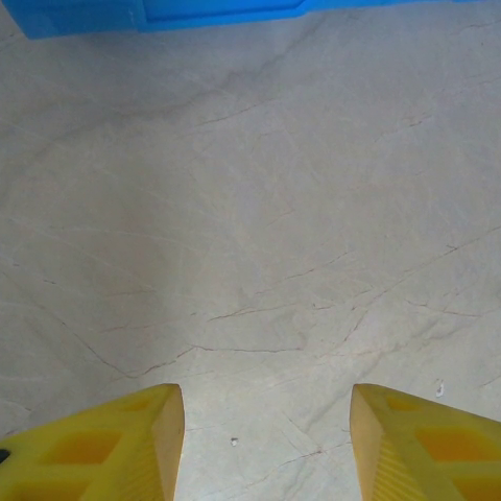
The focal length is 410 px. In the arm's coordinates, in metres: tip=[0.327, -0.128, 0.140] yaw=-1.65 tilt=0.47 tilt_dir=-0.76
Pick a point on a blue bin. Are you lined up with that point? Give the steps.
Blue bin: pixel (41, 18)
Spot straight below the gripper: (191, 299)
Gap right in the image ~ -0.055 m
Gap up in the image ~ 0.110 m
Image right, in the arm's axes = (cos(yaw), sin(yaw)) = (cos(-1.65), sin(-1.65)) = (-0.079, -0.997)
Image up, in the arm's axes = (-sin(yaw), cos(yaw)) = (0.997, -0.079)
Move = gap right * image right + gap up * image up = -0.055 * (-0.079, -0.997) + 0.110 * (0.997, -0.079) = (0.114, 0.046) m
New position = tip + move = (0.327, -0.128) + (0.114, 0.046) = (0.441, -0.082) m
Length of the move = sqrt(0.114**2 + 0.046**2) = 0.123 m
Lined up (within 0.02 m)? 0.123 >= 0.02, so no
